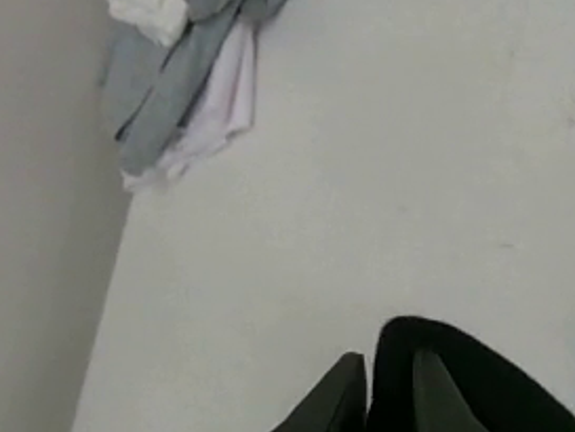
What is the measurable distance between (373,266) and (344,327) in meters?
0.038

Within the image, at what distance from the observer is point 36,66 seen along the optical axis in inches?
28.92

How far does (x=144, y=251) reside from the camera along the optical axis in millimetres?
663

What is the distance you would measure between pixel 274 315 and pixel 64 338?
304 millimetres

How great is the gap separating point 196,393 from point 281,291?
0.322ft

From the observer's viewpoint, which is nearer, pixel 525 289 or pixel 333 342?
pixel 525 289

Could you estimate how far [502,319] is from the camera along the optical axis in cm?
37.0

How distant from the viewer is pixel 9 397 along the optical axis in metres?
0.726

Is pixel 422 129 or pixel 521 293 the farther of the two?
pixel 422 129

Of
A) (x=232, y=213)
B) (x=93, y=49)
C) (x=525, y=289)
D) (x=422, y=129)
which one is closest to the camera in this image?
(x=525, y=289)

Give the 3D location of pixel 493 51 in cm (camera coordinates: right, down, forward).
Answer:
(10.6, -8.4, 42.0)

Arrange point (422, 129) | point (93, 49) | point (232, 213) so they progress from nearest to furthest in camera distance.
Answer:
point (422, 129)
point (232, 213)
point (93, 49)

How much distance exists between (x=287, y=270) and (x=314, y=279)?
0.092 feet

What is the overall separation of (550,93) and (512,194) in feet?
0.168

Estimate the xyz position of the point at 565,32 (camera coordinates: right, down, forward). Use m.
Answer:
(0.133, -0.088, 0.385)

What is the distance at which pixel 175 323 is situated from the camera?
0.597 m

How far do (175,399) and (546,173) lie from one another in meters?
0.312

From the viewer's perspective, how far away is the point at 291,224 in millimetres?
518

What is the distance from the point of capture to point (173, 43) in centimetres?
63.2

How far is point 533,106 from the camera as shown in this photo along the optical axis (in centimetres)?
38.9

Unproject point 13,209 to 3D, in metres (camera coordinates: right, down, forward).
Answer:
(-0.223, -0.004, 0.726)

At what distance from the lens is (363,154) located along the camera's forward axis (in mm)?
481
